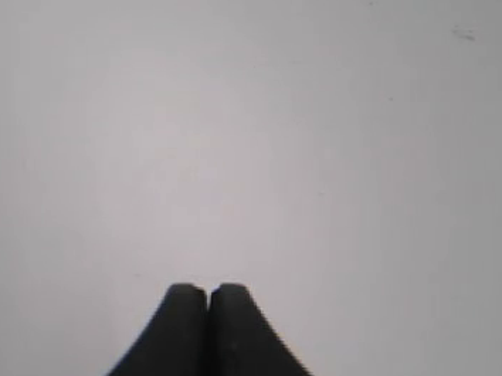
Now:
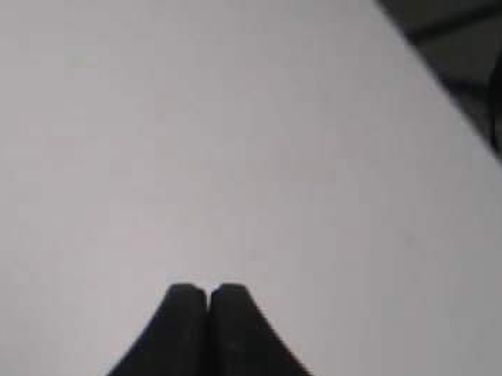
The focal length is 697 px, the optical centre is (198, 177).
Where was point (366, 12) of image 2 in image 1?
out of view
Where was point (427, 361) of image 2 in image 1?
[479, 174]
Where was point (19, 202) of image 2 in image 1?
out of view
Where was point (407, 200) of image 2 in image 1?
out of view
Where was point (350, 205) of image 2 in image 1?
out of view
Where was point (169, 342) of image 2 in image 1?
on the gripper
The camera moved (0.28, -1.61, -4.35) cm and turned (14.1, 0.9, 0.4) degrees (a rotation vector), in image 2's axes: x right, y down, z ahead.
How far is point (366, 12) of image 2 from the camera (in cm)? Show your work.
In image 1: out of view, so can't triangulate
Depth by eye: about 50.9 cm
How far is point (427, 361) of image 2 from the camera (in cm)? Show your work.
In image 1: (479, 174)
Lens distortion: small
Without the rotation = (479, 174) rotated by (-14.1, -0.9, -0.4) degrees = (475, 346)
Disparity in x = 475 - 427 = 48 px
Pixels from centre = 475 - 198 = 277 px
Depth = (focal length * move right - pixels from centre * move ahead) / disparity = (697 * 0.28 - 277 * (-4.35)) / 48 = (195.16 - (-1204.95)) / 48 = 1400.11 / 48 = 29.2 cm
